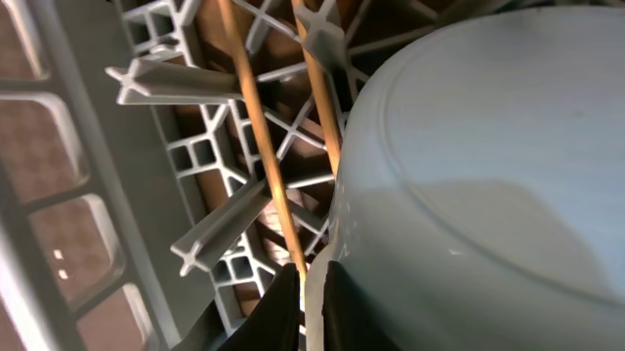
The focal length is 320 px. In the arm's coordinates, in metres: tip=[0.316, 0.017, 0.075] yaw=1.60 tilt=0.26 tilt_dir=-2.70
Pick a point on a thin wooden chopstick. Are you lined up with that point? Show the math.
Thin wooden chopstick: pixel (315, 71)
Spot straight below the gripper: (325, 211)
Gap right in the image ~ -0.003 m
Gap up in the image ~ 0.070 m
Image right, in the arm's axes = (cos(yaw), sin(yaw)) = (cos(1.60), sin(1.60)) = (-0.029, 1.000)
Image up, in the arm's axes = (-sin(yaw), cos(yaw)) = (-1.000, -0.029)
Move = gap right * image right + gap up * image up = -0.003 * (-0.029, 1.000) + 0.070 * (-1.000, -0.029) = (-0.070, -0.005) m
Target = tip + move = (0.316, 0.017) + (-0.070, -0.005) = (0.246, 0.012) m
Distance to move = sqrt((-0.070)**2 + (-0.005)**2) = 0.070 m
Lined up (within 0.02 m)? 0.070 >= 0.02, so no
